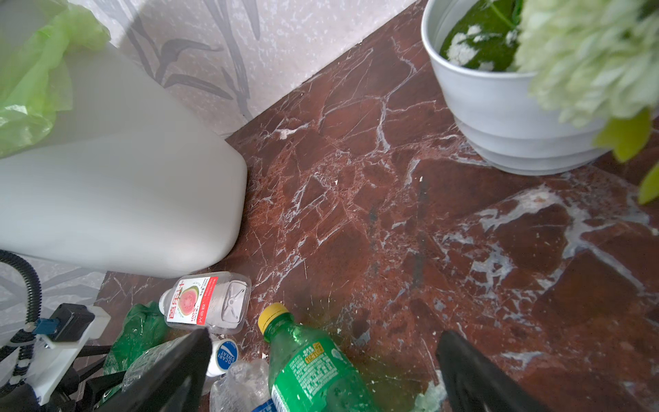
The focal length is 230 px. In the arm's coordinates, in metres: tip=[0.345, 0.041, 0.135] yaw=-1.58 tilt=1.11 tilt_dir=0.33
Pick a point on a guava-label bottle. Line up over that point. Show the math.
Guava-label bottle: pixel (207, 301)
Spot straight below the gripper: (407, 347)
Offset right in the image ≈ -0.210 m
Offset up in the image ≈ 0.048 m
Image right, in the arm's axes = (cos(yaw), sin(yaw)) = (cos(-1.58), sin(-1.58)) = (-0.009, -1.000)
Image up, in the arm's axes = (-sin(yaw), cos(yaw)) = (1.000, -0.009)
Move = offset right * image right + offset up * image up = -0.210 * (-0.009, -1.000) + 0.048 * (1.000, -0.009) = (0.050, 0.210) m
Goal = tip + move = (0.345, 0.041) + (0.050, 0.210) = (0.395, 0.251) m
Distance to move = sqrt(0.050^2 + 0.210^2) = 0.216 m
Lined up before moving (within 0.02 m)? 0.216 >= 0.02, so no
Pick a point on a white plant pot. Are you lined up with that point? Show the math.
White plant pot: pixel (516, 133)
Spot straight below the gripper: (407, 347)
Offset right in the image ≈ 0.101 m
Offset up in the image ≈ 0.095 m
Image right, in the arm's axes = (cos(yaw), sin(yaw)) = (cos(-1.58), sin(-1.58)) = (-0.009, -1.000)
Image up, in the arm's axes = (-sin(yaw), cos(yaw)) = (1.000, -0.009)
Move = offset right * image right + offset up * image up = 0.101 * (-0.009, -1.000) + 0.095 * (1.000, -0.009) = (0.094, -0.102) m
Goal = tip + move = (0.345, 0.041) + (0.094, -0.102) = (0.439, -0.061) m
Distance to move = sqrt(0.094^2 + (-0.102)^2) = 0.139 m
Lined up (within 0.02 m)? 0.139 >= 0.02, so no
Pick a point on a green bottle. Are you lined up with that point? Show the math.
Green bottle: pixel (314, 379)
Spot straight below the gripper: (407, 347)
Offset right in the image ≈ -0.051 m
Offset up in the image ≈ -0.018 m
Image right, in the arm's axes = (cos(yaw), sin(yaw)) = (cos(-1.58), sin(-1.58)) = (-0.009, -1.000)
Image up, in the arm's axes = (-sin(yaw), cos(yaw)) = (1.000, -0.009)
Move = offset right * image right + offset up * image up = -0.051 * (-0.009, -1.000) + (-0.018) * (1.000, -0.009) = (-0.018, 0.051) m
Goal = tip + move = (0.345, 0.041) + (-0.018, 0.051) = (0.327, 0.092) m
Distance to move = sqrt((-0.018)^2 + 0.051^2) = 0.054 m
Lined up (within 0.02 m)? 0.054 >= 0.02, so no
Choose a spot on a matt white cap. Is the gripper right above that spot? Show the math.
Matt white cap: pixel (225, 348)
Spot straight below the gripper: (407, 347)
Offset right in the image ≈ -0.180 m
Offset up in the image ≈ 0.002 m
Image right, in the arm's axes = (cos(yaw), sin(yaw)) = (cos(-1.58), sin(-1.58)) = (-0.009, -1.000)
Image up, in the arm's axes = (-sin(yaw), cos(yaw)) = (1.000, -0.009)
Move = offset right * image right + offset up * image up = -0.180 * (-0.009, -1.000) + 0.002 * (1.000, -0.009) = (0.004, 0.180) m
Goal = tip + move = (0.345, 0.041) + (0.004, 0.180) = (0.349, 0.221) m
Distance to move = sqrt(0.004^2 + 0.180^2) = 0.180 m
Lined up (within 0.02 m)? 0.180 >= 0.02, so no
